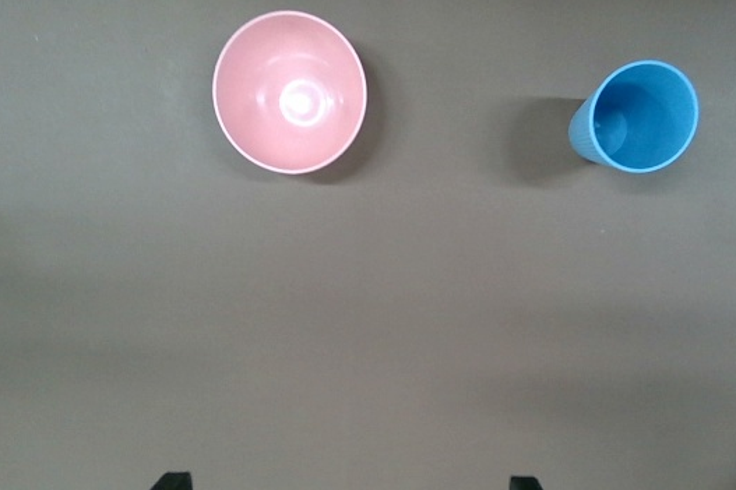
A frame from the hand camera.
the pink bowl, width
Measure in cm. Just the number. 13.5
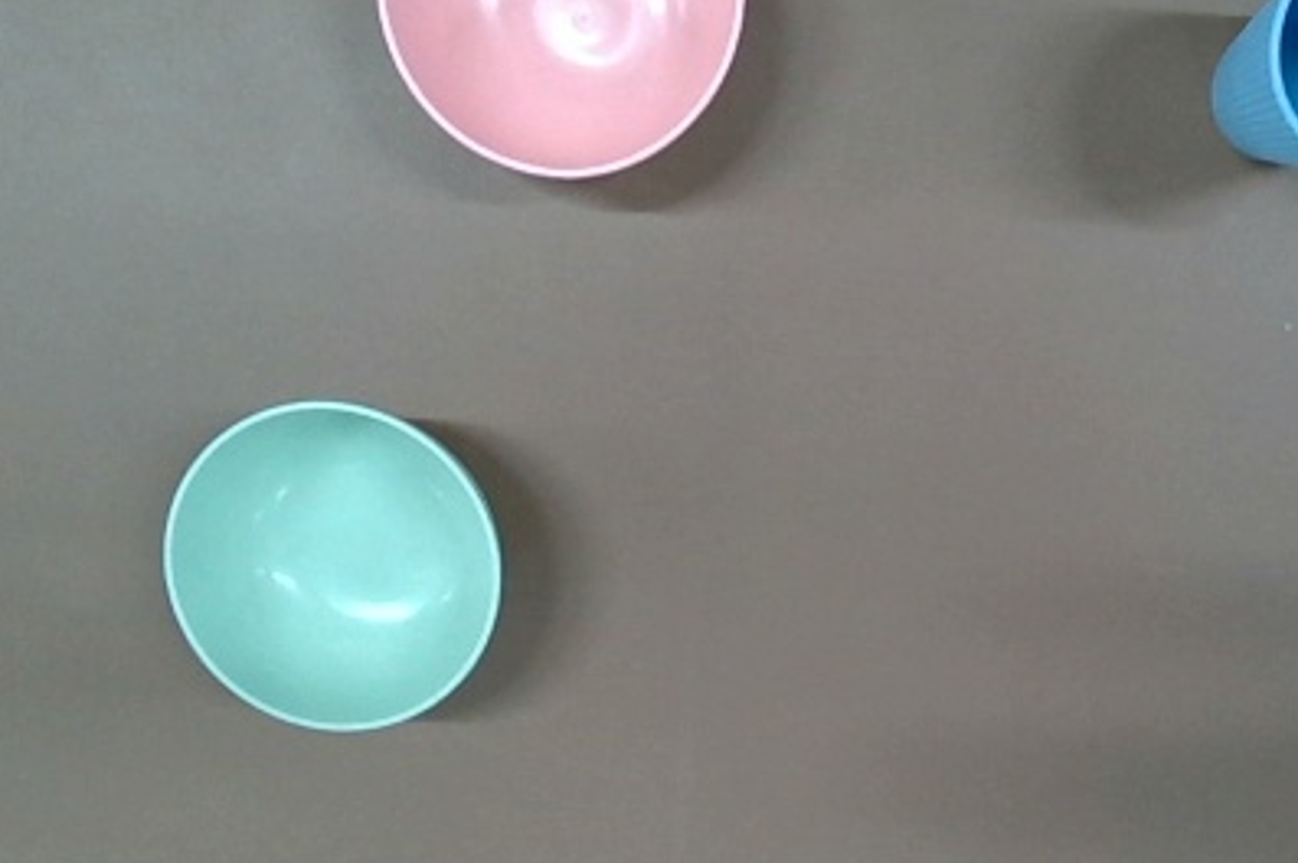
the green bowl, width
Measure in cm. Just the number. 13.1
